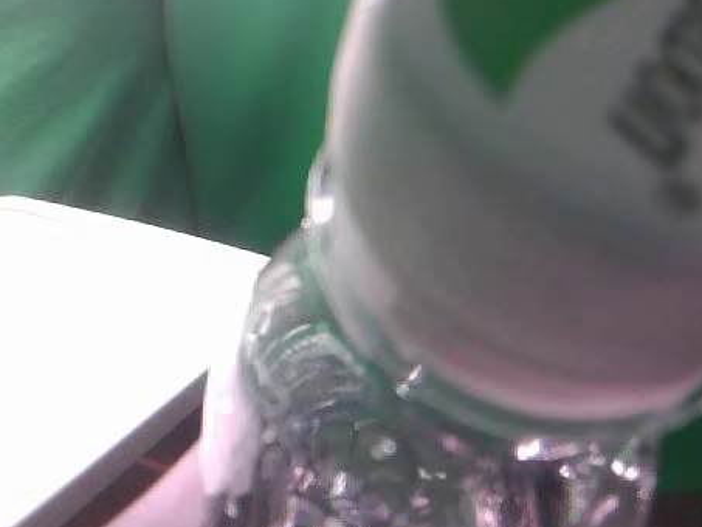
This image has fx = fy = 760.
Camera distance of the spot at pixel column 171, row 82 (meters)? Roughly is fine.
0.62 meters
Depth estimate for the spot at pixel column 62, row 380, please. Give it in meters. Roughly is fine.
0.33 meters
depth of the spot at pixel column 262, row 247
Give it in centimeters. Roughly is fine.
65 centimeters
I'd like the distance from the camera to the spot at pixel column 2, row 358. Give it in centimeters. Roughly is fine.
34 centimeters
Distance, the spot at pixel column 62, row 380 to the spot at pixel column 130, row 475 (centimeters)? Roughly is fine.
6 centimeters
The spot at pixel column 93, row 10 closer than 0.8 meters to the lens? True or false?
True
